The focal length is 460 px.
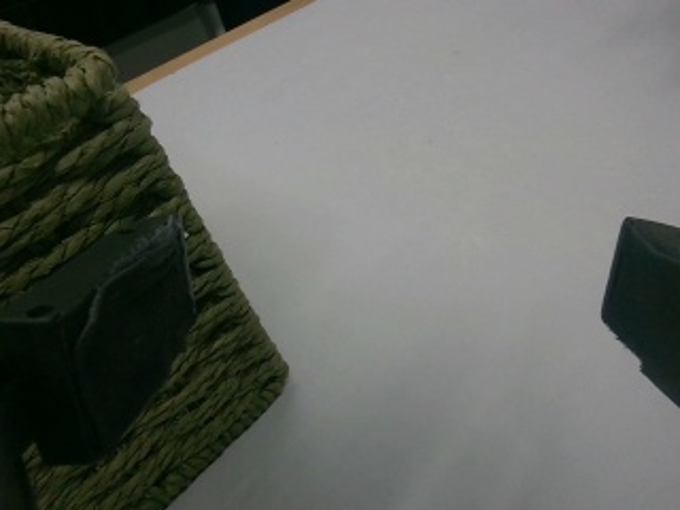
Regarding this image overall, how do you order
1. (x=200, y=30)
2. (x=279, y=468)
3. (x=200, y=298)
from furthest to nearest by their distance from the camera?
(x=200, y=30)
(x=279, y=468)
(x=200, y=298)

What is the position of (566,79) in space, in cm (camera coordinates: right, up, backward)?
(14.5, 11.2, -28.6)

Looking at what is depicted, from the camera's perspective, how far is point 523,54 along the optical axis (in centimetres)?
32.6

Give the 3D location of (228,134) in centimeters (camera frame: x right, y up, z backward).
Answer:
(-7.7, 8.3, -32.5)

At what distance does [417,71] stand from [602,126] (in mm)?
145

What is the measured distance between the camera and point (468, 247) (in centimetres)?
20.0

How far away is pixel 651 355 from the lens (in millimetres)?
76

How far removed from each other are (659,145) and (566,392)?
0.15 m

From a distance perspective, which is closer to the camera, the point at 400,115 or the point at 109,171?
the point at 109,171

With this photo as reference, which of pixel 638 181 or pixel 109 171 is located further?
pixel 638 181

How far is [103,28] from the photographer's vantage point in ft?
5.05

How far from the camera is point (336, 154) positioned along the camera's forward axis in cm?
27.7

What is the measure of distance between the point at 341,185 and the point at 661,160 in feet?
0.53

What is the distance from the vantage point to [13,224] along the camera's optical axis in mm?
89

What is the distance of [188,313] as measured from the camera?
0.289ft

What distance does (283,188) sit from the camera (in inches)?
10.34

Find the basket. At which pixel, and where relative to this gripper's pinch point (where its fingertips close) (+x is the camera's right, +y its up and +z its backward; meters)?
(20, 181), offset (-0.074, 0.015, 0.024)

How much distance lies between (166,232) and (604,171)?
0.21 metres
